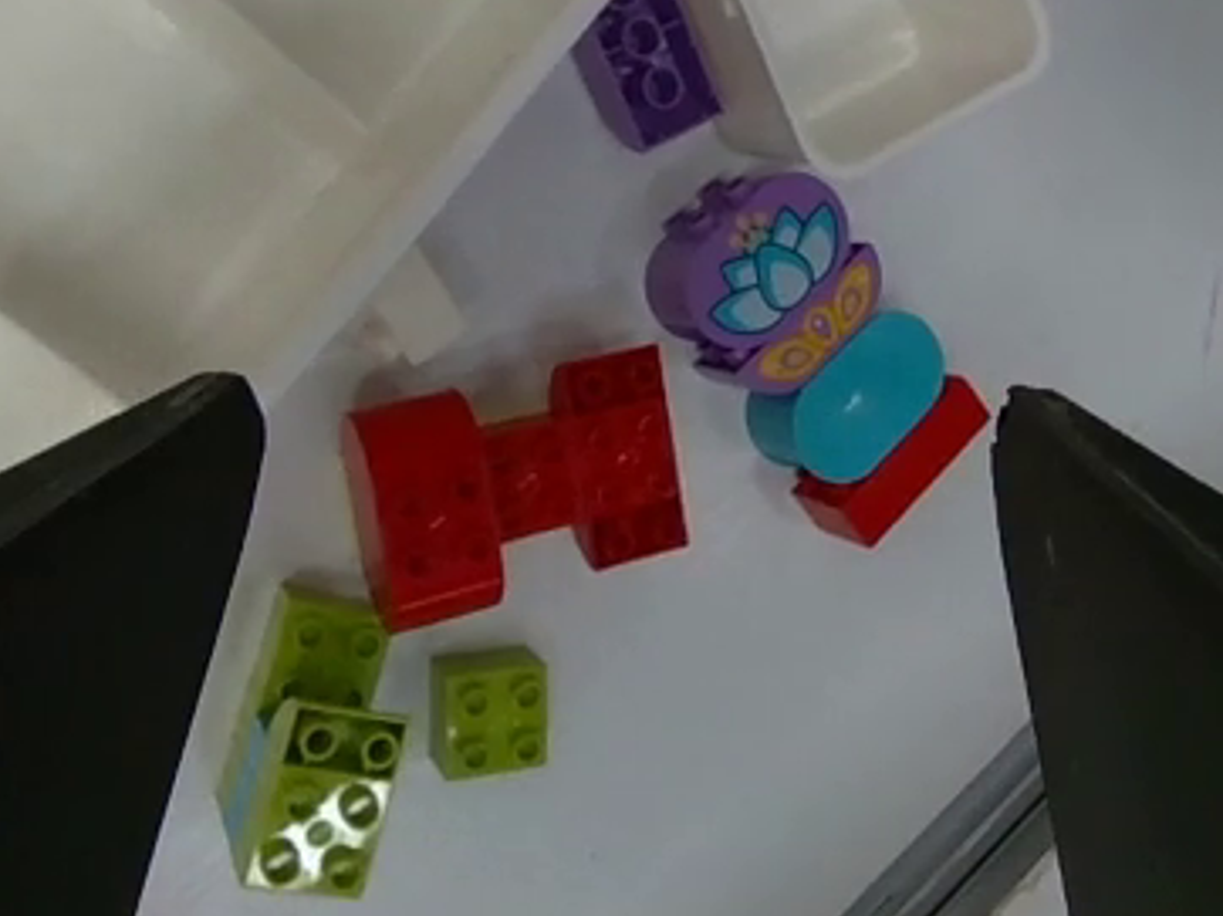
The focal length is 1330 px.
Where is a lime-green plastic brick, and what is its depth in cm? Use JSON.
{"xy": [484, 694], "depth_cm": 38.8}
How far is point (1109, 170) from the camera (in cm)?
50.8
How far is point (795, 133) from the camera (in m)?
0.385
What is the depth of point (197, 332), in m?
0.369
